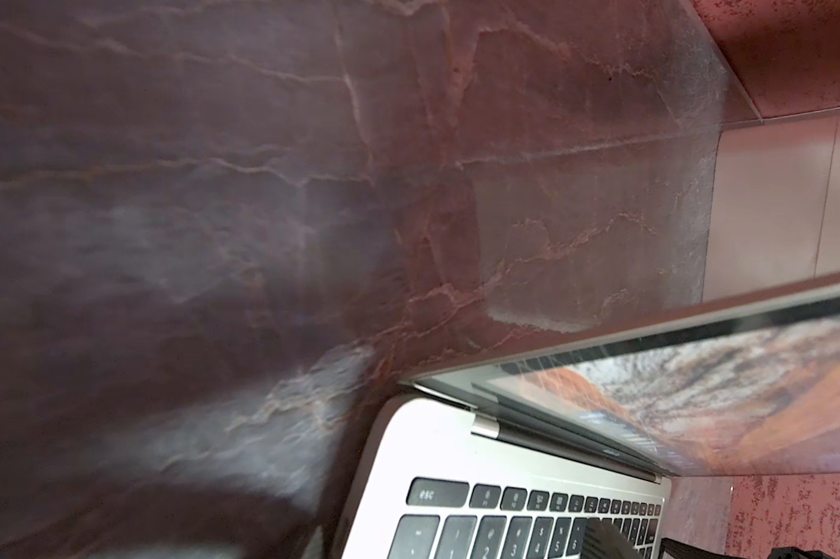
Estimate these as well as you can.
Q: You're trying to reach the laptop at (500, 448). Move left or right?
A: Right!
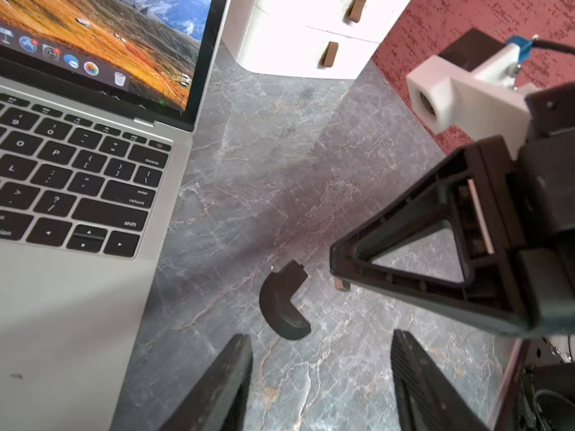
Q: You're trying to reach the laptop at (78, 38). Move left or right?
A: Left!
